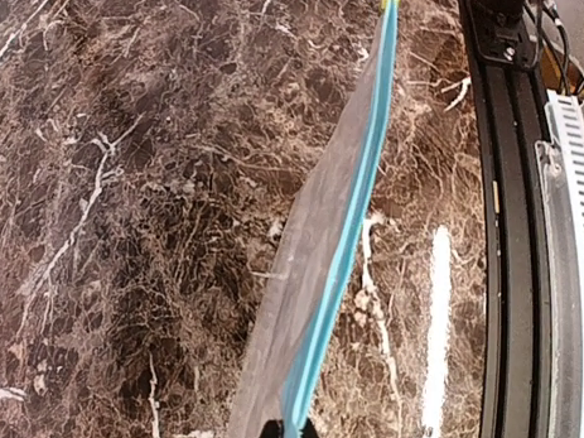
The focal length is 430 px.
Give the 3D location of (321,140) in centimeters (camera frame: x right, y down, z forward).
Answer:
(2.5, -6.6, 36.4)

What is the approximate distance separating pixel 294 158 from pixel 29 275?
248 millimetres

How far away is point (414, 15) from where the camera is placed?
432mm

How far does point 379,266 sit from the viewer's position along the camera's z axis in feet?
1.04

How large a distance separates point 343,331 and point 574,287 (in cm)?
19.8

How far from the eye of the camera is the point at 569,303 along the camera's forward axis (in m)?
0.30

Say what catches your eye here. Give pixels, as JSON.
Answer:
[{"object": "zipper", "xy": [360, 198]}]

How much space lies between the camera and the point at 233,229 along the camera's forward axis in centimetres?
33.2

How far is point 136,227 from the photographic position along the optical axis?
0.33 meters

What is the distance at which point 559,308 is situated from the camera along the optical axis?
0.30 meters

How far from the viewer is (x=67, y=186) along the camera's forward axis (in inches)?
13.83

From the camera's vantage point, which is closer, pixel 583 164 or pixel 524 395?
pixel 524 395

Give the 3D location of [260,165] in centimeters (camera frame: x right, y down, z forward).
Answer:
(-2.6, -4.4, 35.5)

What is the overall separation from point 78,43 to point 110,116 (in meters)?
0.14

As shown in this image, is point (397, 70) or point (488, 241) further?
point (397, 70)

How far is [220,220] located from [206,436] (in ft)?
0.54

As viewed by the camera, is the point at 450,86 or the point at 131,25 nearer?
the point at 450,86

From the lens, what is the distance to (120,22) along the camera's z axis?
1.445 ft
